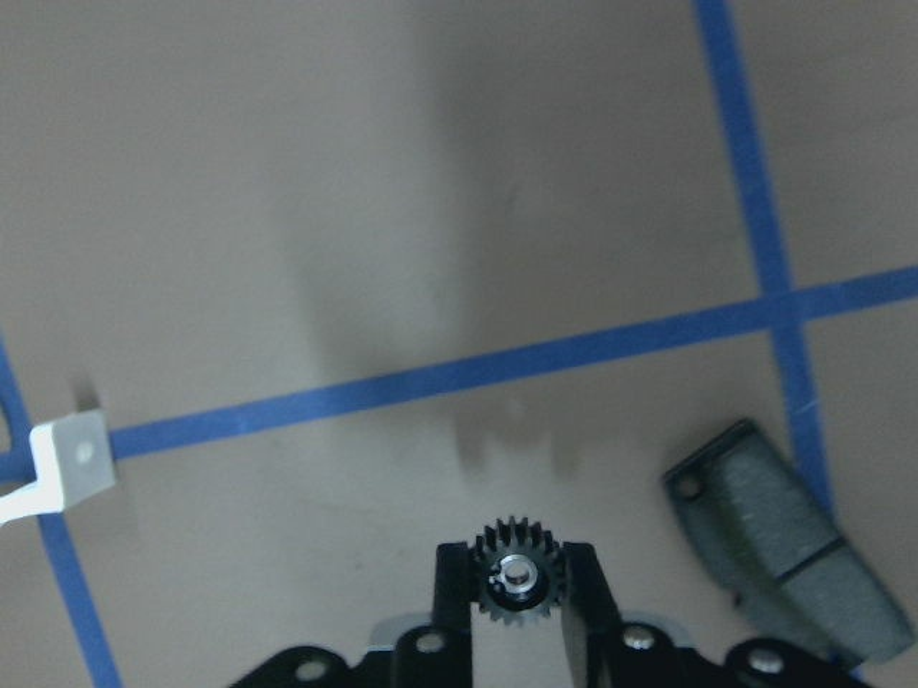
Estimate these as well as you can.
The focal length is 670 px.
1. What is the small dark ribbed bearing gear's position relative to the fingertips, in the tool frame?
0.000 metres right, 0.011 metres up, 0.009 metres back
